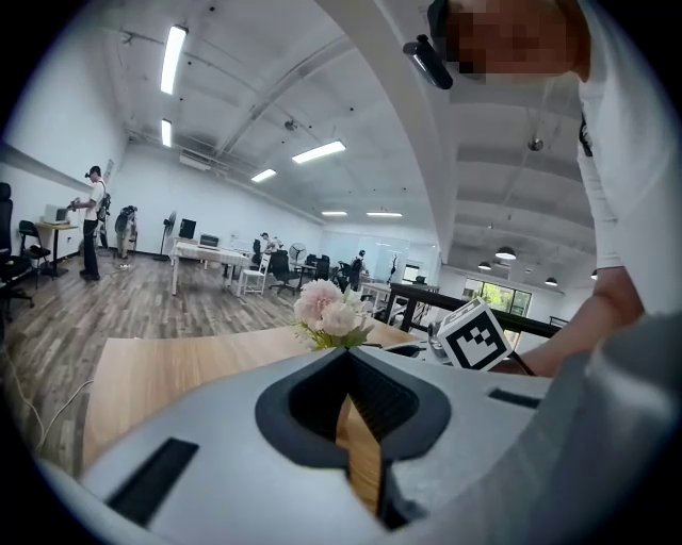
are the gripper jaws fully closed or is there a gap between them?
there's a gap between them
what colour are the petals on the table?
pale pink and white
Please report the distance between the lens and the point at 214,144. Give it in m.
About 2.85 meters.
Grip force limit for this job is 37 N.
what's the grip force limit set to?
37 N
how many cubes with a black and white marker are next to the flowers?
There is one marker cube.
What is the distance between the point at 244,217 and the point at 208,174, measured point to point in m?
About 1.82 meters.
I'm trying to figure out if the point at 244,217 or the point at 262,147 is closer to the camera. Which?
The point at 262,147.
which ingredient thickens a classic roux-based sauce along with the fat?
flour
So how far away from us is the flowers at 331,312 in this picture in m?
About 0.20 meters.
